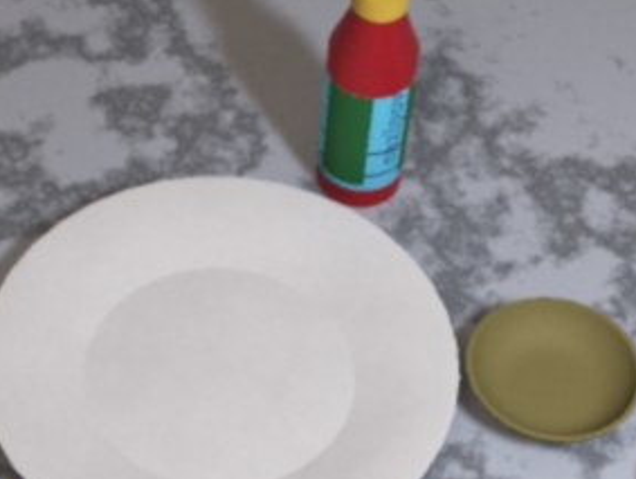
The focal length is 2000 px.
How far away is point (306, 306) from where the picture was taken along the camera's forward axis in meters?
1.072

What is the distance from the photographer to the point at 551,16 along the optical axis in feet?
4.046

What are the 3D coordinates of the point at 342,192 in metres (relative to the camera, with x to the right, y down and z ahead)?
(0.014, -0.026, 1.117)

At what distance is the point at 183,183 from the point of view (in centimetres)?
110.1

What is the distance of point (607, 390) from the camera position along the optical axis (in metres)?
1.047

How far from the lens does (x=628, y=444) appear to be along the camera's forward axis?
3.390ft

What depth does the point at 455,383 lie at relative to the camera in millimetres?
1026

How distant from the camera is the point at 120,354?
1.043 metres

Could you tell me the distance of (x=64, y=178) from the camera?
1124 mm

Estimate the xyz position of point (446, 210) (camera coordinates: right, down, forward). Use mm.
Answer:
(72, -16, 1127)

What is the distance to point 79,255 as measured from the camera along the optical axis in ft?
3.513
